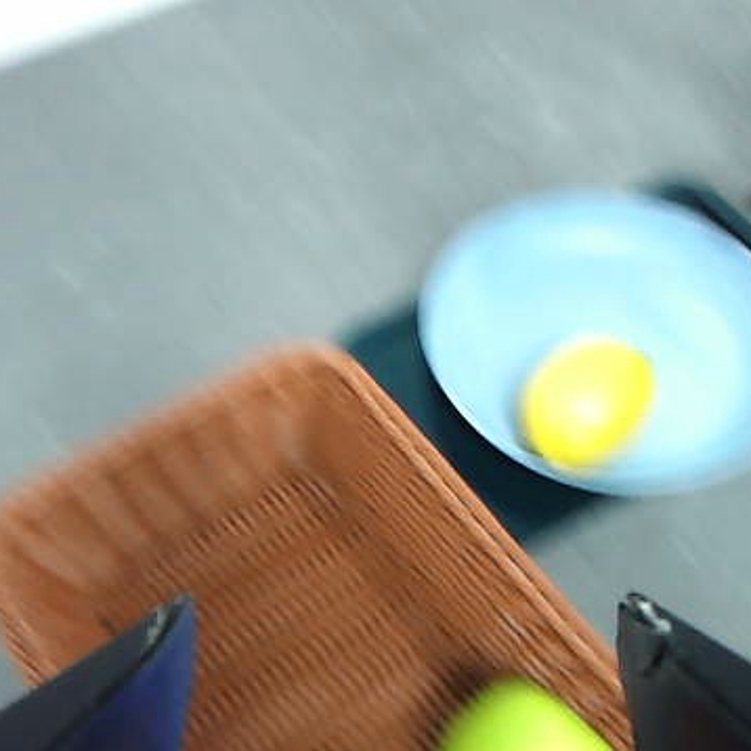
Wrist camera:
**what depth is the lemon seen at [586, 401] at
[A] 254.9 cm [B] 83.0 cm [C] 145.5 cm [D] 47.4 cm**
D

**In the real world, how wide is the lemon seen at [586, 401]?
[A] 13.3 cm [B] 24.3 cm [C] 7.3 cm**
C

**depth from camera for the brown wicker basket seen at [361, 592]
[A] 45.8 cm [B] 70.2 cm**
A

